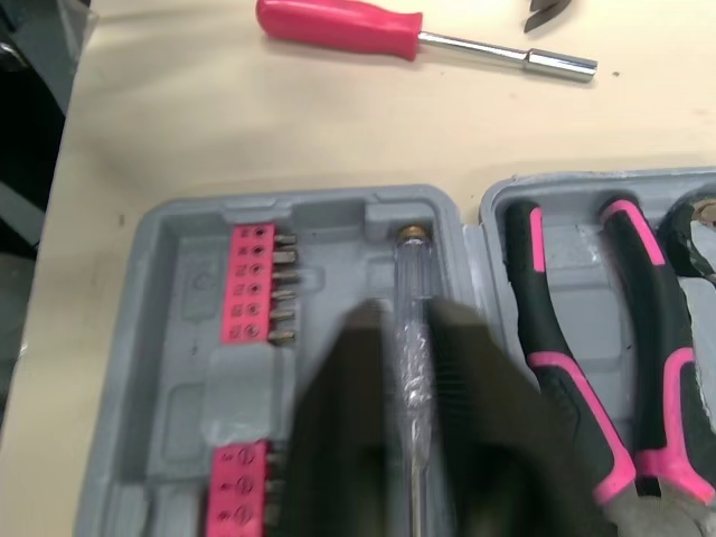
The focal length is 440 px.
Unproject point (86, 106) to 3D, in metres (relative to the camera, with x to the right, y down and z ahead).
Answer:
(-0.137, -0.083, 0.219)

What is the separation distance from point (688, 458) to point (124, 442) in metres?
0.161

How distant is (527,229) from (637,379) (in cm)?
6.0

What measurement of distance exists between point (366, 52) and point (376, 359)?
20.0cm

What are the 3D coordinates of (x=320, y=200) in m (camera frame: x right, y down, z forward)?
(-0.015, -0.027, 0.165)

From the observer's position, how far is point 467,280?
15.0 cm

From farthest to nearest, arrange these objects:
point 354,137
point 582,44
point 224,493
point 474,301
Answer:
point 582,44 → point 354,137 → point 474,301 → point 224,493

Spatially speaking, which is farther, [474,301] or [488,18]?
[488,18]

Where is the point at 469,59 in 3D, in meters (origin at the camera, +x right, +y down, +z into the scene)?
(0.056, -0.109, 0.224)

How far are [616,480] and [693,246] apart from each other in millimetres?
89

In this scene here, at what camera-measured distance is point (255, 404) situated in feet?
0.438

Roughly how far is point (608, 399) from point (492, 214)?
0.237ft

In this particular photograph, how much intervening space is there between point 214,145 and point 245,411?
0.126 m

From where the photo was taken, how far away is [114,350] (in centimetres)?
14.1

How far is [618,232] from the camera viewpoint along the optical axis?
0.158 metres

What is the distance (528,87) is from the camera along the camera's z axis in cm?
21.4

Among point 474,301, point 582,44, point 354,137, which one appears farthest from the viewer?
point 582,44

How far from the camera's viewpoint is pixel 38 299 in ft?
0.555

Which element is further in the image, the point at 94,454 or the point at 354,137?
the point at 354,137

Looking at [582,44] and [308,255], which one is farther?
[582,44]

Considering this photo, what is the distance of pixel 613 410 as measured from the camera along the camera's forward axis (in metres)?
0.136

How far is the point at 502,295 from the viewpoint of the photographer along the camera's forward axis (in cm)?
15.0

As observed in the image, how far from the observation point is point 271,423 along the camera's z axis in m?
0.132
